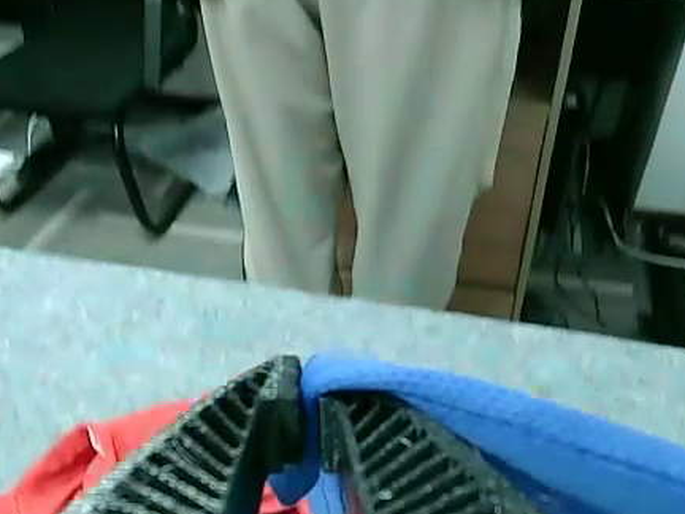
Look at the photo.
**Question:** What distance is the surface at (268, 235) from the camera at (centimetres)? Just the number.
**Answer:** 94.1

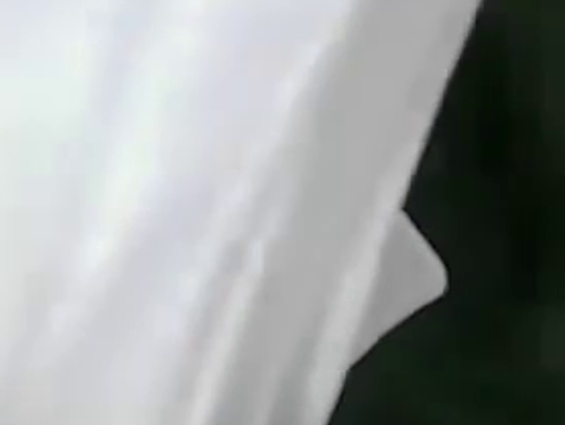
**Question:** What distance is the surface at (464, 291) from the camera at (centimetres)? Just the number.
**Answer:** 17.7

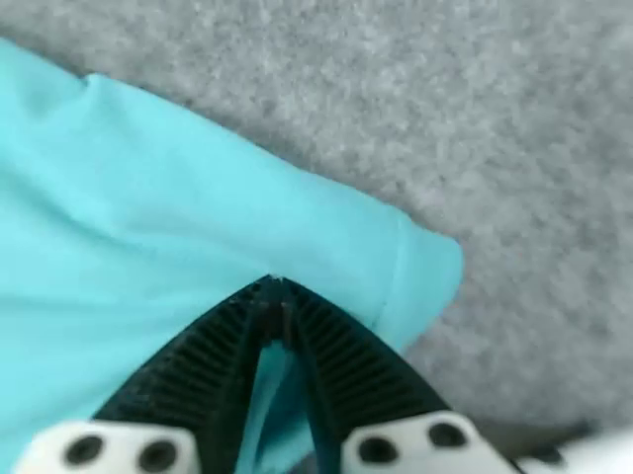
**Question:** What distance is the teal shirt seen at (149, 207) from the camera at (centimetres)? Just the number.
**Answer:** 11.7

